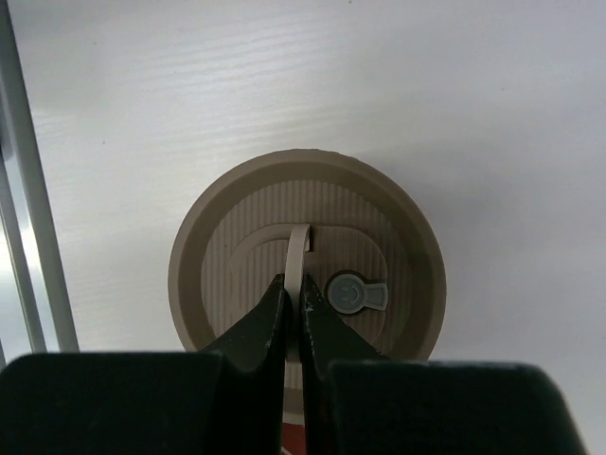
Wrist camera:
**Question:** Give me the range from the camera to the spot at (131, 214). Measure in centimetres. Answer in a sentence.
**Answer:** Measured from the camera, the spot at (131, 214) is 21.8 cm away.

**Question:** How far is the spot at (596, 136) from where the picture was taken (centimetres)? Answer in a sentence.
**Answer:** The spot at (596, 136) has a depth from the camera of 19.2 cm.

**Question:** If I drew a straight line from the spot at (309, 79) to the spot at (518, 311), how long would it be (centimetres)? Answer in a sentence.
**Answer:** The estimated distance from the spot at (518, 311) to the spot at (309, 79) is 17.2 cm.

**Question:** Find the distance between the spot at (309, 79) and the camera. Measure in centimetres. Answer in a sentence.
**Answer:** The spot at (309, 79) lies at roughly 20.2 cm from the camera.

